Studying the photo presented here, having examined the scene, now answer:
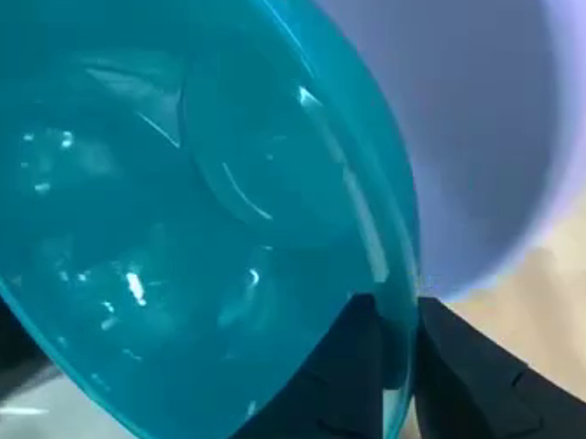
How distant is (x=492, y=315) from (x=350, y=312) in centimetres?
27.6

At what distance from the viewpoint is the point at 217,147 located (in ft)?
0.557

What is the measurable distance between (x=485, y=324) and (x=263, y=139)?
0.246 meters

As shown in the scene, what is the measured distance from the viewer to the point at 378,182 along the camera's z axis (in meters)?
0.094

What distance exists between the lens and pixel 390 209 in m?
0.094

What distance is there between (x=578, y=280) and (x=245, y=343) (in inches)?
8.27

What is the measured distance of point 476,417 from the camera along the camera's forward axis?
6.6cm

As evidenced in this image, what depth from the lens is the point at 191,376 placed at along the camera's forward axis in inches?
7.07

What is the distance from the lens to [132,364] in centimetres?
18.5

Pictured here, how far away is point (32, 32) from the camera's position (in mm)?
156

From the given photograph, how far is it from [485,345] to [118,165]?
5.34 inches

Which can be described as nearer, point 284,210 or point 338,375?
point 338,375

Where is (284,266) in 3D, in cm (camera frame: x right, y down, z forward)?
(-0.2, 1.4, 17.7)

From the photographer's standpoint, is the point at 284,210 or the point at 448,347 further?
the point at 284,210

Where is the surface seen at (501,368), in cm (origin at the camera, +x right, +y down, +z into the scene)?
(2.8, 2.0, 7.3)

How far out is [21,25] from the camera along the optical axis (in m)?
0.154

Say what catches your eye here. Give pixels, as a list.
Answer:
- lavender bowl (499, 104)

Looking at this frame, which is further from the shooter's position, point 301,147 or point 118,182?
point 118,182
